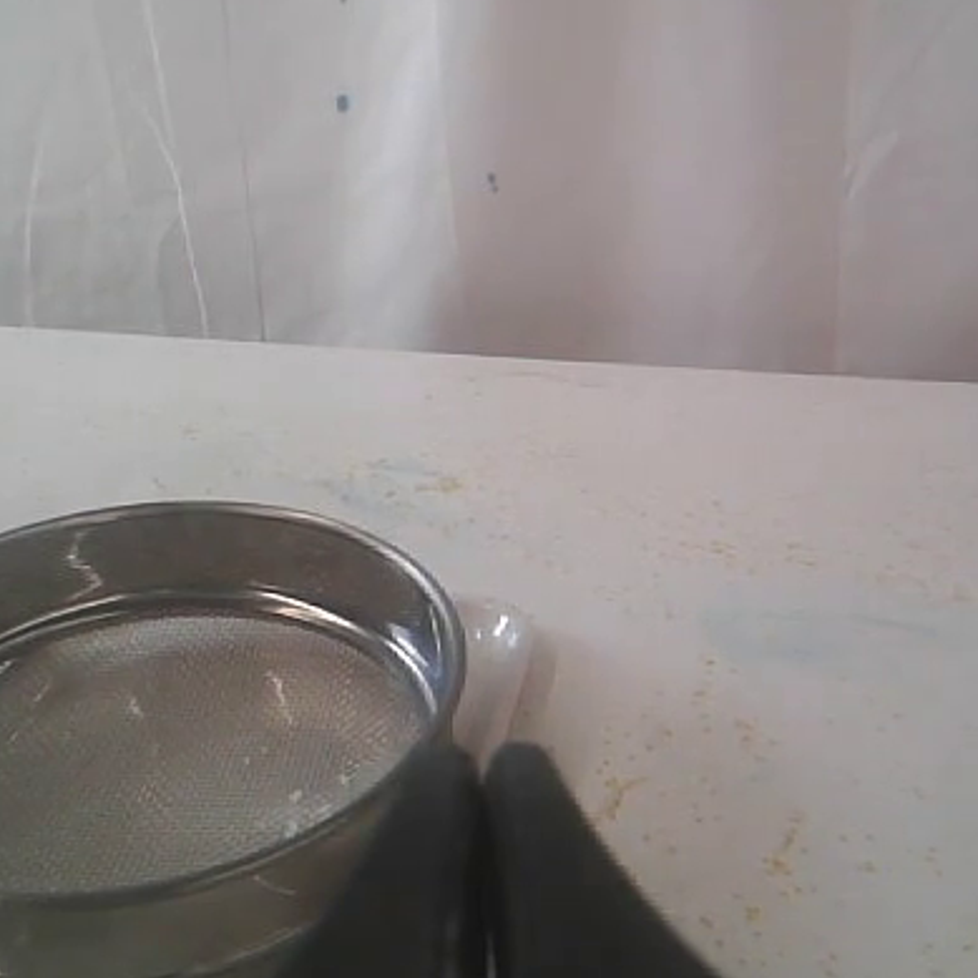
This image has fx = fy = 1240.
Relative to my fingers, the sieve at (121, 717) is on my left.
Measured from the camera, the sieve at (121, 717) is 445 mm away.
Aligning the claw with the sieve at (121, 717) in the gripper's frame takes 119 mm to the left and 151 mm down.
